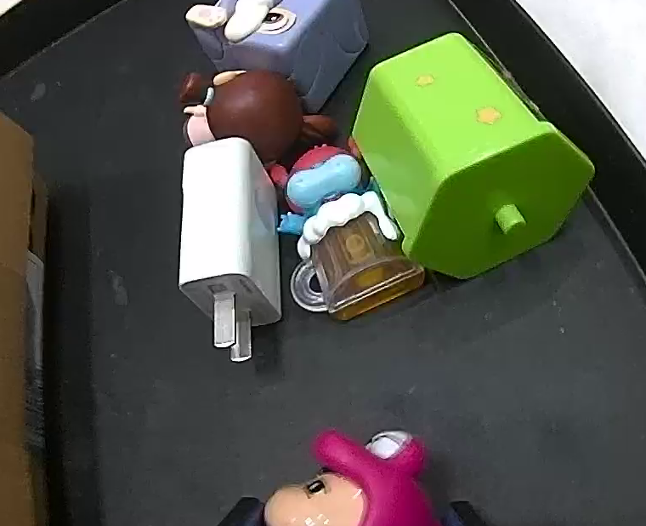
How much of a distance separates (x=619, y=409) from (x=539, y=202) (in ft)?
0.201

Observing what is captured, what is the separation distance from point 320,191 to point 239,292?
0.038 meters

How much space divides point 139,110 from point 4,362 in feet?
0.428

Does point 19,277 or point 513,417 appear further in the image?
point 19,277

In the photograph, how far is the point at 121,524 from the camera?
7.05 inches

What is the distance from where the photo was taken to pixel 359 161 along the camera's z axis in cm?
19.0

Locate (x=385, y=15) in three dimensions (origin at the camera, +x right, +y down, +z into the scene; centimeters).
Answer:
(2.4, -10.2, 24.5)

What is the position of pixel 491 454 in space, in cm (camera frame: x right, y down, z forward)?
(4.6, 5.1, 16.2)

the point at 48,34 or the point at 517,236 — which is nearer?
the point at 517,236

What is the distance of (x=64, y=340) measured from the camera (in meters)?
0.218

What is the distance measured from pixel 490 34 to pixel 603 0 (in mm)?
52

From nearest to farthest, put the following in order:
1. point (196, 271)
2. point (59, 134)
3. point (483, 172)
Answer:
point (483, 172) < point (196, 271) < point (59, 134)

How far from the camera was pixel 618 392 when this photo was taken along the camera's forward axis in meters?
0.160

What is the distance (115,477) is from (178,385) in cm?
3.7

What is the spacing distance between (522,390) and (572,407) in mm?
15

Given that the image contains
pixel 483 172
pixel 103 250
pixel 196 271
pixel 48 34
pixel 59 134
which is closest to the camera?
pixel 483 172

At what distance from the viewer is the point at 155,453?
0.616 feet

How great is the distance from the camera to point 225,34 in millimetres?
209

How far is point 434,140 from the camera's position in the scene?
15.1 cm

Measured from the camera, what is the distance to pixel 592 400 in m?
0.161

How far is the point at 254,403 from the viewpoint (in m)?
0.187

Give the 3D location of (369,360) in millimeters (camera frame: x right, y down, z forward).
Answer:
(14, 28, 183)

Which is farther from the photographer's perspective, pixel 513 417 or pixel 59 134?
pixel 59 134
